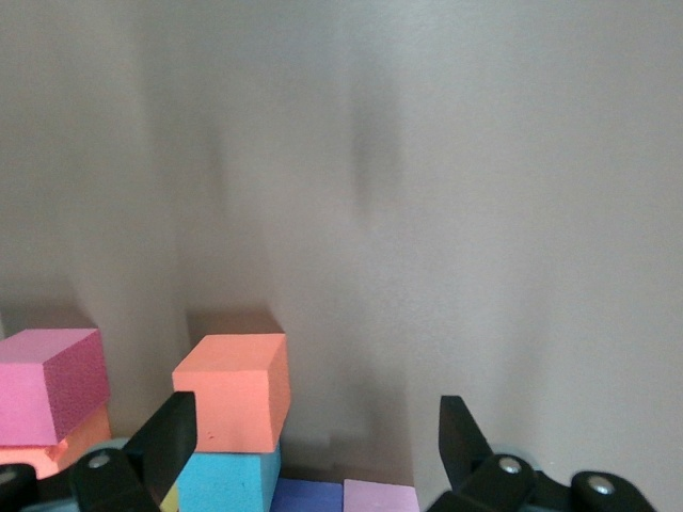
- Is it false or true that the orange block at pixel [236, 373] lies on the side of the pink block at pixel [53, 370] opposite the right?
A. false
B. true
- A. false
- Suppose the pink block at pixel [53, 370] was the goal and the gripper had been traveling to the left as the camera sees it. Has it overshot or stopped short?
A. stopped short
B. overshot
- A. stopped short
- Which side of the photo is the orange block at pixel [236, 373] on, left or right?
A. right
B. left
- B. left
